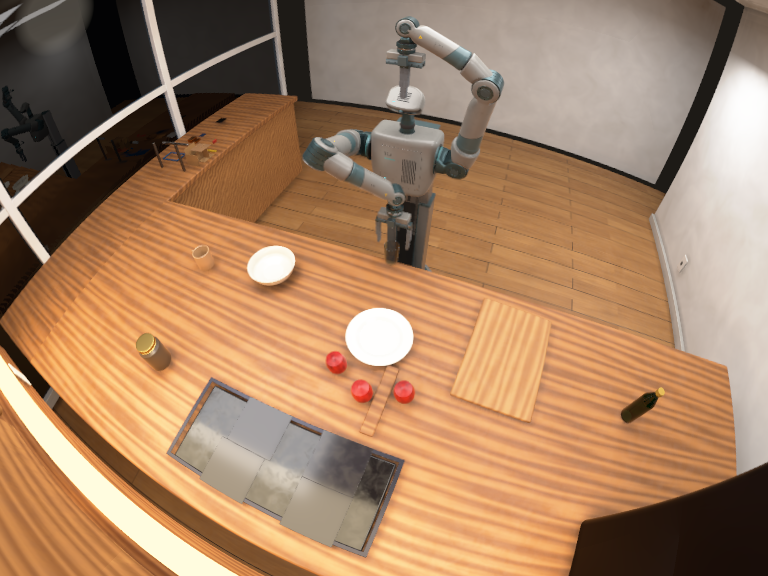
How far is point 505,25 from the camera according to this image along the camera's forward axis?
3320 millimetres

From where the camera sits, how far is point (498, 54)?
3.63 metres

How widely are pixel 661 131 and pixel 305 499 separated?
5.21 metres

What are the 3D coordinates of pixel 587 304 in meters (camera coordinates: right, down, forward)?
(1.655, 0.134, 2.642)

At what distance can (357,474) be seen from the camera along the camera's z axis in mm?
1060

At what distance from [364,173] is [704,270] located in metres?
2.90

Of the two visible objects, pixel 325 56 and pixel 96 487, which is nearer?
pixel 96 487

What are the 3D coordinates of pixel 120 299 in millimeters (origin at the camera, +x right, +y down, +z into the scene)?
(-1320, 58, 1492)

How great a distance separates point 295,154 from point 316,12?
2462 mm

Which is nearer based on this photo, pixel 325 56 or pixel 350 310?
pixel 350 310

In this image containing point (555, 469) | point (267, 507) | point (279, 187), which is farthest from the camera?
point (279, 187)

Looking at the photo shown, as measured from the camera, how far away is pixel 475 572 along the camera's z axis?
0.86 m

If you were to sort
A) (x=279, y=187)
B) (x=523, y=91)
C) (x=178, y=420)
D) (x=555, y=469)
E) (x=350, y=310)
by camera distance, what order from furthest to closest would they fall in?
(x=523, y=91) > (x=279, y=187) > (x=350, y=310) > (x=178, y=420) > (x=555, y=469)

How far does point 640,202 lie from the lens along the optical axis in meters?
3.62

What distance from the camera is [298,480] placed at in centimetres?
104.2

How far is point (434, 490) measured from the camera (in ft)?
3.43

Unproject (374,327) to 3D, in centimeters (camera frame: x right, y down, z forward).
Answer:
(-3.8, 15.6, 143.3)

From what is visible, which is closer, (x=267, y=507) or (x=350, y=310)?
(x=267, y=507)

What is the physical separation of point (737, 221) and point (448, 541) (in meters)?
2.93

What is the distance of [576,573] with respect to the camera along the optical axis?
0.79 metres

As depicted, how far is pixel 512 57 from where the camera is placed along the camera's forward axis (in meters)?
3.60

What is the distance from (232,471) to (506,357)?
1082 millimetres

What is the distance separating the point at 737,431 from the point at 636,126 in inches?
149.37
